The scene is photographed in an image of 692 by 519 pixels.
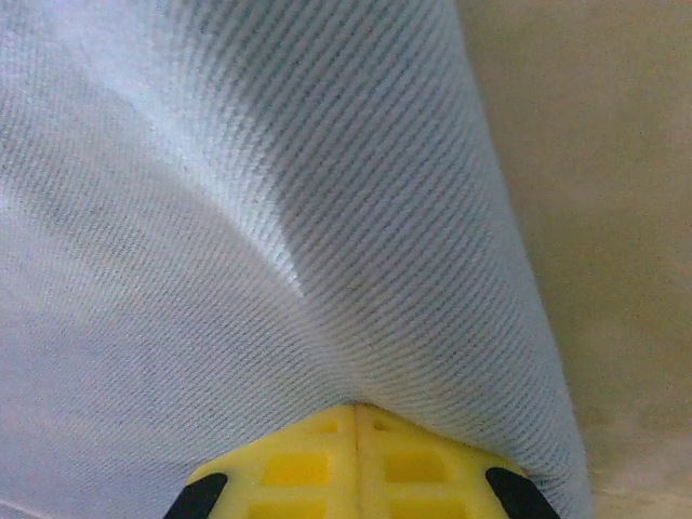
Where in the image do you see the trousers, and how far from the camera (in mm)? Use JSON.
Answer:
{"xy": [270, 215], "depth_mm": 65}

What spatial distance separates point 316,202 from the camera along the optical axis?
62mm

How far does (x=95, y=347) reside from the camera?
0.338ft

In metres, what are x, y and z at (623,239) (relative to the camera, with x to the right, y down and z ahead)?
(0.042, -0.003, 0.064)

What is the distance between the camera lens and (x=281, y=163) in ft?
0.199

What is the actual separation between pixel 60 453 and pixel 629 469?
5.63 inches

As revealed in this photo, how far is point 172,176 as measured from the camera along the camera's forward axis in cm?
7.9

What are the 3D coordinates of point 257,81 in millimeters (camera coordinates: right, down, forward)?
(-12, -24, 57)

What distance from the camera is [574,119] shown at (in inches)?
2.39

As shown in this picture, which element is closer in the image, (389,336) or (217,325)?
(389,336)

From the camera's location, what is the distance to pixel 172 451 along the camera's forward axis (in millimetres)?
107

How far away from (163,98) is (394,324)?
50 mm

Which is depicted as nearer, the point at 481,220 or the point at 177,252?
the point at 481,220

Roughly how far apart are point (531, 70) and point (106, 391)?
0.116m

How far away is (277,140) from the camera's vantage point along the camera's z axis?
59mm

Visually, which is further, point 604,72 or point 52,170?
point 52,170

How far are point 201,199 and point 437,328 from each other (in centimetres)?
4.9

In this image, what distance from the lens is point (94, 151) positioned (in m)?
0.082
